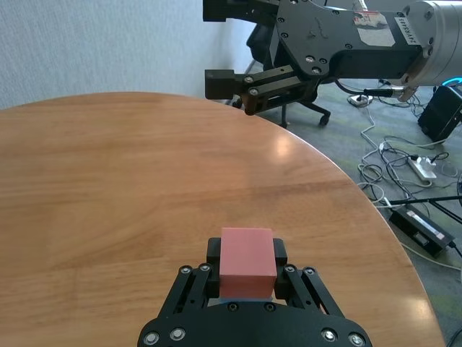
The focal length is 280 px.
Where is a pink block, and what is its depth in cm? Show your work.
Pixel: (247, 263)
Edges: (247, 297), (248, 228)
Size in pixels = √((248 − 247)² + (297 − 228)²) = 69 px
Actual size ≈ 3.6 cm
Depth = focal length × actual size ÷ size in pixels = 280 × 3.6 ÷ 69 = 14.6 cm
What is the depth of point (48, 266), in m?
0.242
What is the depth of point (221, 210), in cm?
30.4
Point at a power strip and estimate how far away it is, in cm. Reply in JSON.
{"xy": [422, 165], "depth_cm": 145.9}
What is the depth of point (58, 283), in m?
0.233
